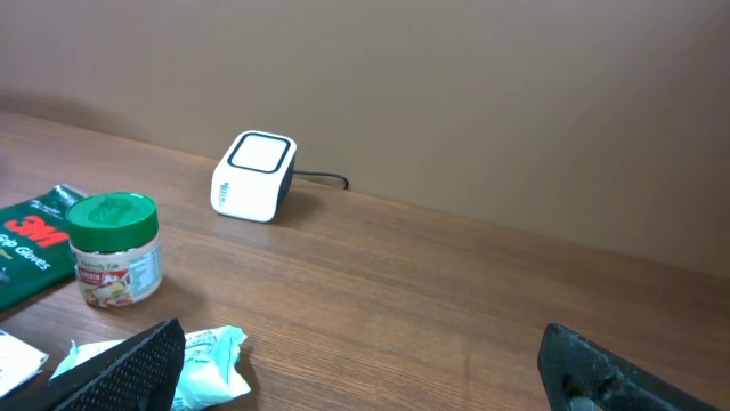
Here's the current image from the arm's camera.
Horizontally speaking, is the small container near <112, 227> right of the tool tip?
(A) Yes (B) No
B
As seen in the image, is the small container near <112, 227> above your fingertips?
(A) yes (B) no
A
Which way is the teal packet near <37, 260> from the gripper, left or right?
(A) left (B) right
A
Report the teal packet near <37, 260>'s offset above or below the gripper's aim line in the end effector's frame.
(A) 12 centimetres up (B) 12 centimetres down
B
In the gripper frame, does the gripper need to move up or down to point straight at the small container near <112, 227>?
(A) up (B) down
B
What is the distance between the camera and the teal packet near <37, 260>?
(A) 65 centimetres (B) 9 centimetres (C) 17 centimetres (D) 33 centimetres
D
